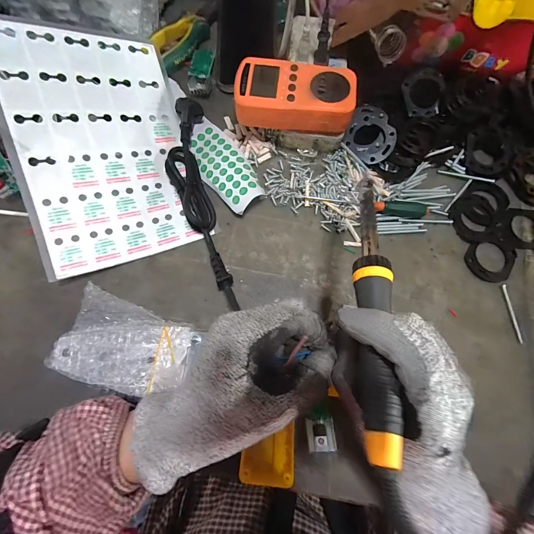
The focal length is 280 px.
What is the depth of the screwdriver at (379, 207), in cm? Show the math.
Edges: (296, 196), (431, 211)
True size across the line of sight: about 15.8 cm
Size in the image = sqrt((431 - 296)^2 + (211 - 196)^2) = 136 px
Distance from the camera = focal length * true size / size in the image = 280 * 15.8 / 136 = 32.5 cm
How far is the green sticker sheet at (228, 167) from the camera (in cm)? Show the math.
Edges: (194, 125), (259, 197)
True size across the line of sight: about 11.5 cm
Size in the image = sqrt((259 - 194)^2 + (197 - 125)^2) = 97 px
Distance from the camera = focal length * true size / size in the image = 280 * 11.5 / 97 = 33.2 cm
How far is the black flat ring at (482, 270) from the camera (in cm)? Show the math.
Edges: (463, 257), (516, 257)
True size across the line of sight: about 6.0 cm
Size in the image = 516 - 463 = 53 px
Distance from the camera = focal length * true size / size in the image = 280 * 6.0 / 53 = 31.7 cm
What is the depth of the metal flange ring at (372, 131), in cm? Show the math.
Edges: (353, 113), (391, 152)
True size across the line of sight: about 6.5 cm
Size in the image = sqrt((391 - 353)^2 + (152 - 113)^2) = 54 px
Distance from the camera = focal length * true size / size in the image = 280 * 6.5 / 54 = 33.7 cm
